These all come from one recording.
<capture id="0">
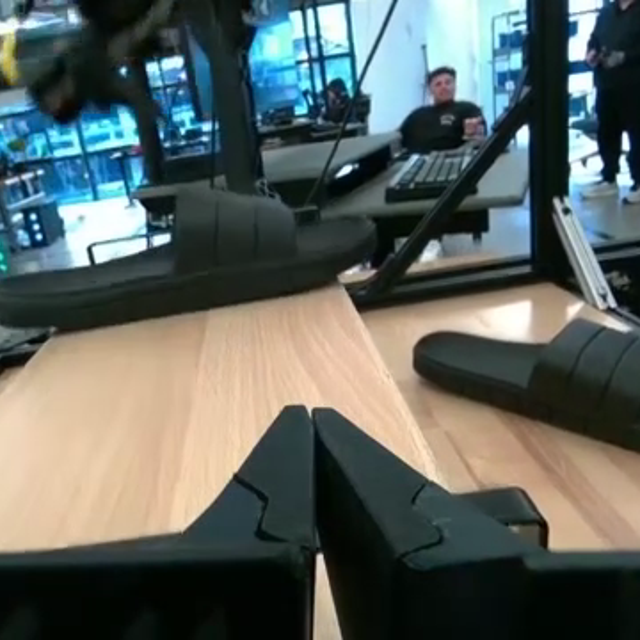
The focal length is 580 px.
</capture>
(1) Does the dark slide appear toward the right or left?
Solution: Right.
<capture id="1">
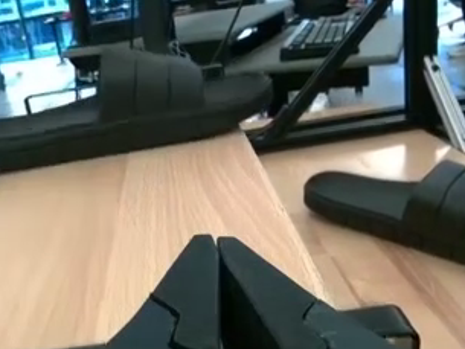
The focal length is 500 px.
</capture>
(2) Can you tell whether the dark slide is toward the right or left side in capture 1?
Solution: Right.
